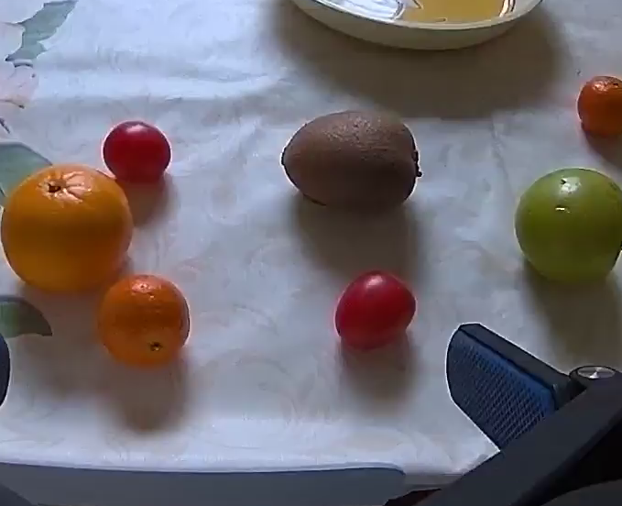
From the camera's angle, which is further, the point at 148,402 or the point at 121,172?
the point at 121,172

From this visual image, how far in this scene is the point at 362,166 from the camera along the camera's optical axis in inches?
11.65

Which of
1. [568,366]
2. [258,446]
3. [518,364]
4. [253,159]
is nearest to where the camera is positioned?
[518,364]

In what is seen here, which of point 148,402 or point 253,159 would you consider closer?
point 148,402

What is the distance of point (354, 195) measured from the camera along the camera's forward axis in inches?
11.80

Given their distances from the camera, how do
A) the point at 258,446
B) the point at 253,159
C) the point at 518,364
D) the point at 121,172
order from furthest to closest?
1. the point at 253,159
2. the point at 121,172
3. the point at 258,446
4. the point at 518,364

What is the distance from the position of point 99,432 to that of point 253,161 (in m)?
0.153

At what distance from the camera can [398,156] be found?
0.297 metres

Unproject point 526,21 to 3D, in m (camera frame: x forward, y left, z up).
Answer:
(0.420, -0.146, 0.149)

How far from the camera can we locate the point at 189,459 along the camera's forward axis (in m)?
0.247

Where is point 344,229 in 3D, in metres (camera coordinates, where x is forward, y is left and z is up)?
(0.316, -0.016, 0.011)

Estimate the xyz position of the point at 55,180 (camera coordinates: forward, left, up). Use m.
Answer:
(0.266, 0.105, 0.029)

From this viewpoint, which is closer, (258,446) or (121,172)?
(258,446)

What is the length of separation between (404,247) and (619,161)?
0.144m

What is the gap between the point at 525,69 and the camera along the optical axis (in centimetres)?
39.2

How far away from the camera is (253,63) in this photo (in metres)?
0.379

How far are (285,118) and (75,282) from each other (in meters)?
0.147

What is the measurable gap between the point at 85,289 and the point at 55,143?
9.5 cm

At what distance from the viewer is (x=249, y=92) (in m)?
0.365

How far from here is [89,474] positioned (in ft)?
0.710

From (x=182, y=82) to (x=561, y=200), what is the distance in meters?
0.212

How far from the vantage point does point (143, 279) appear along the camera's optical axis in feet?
0.854
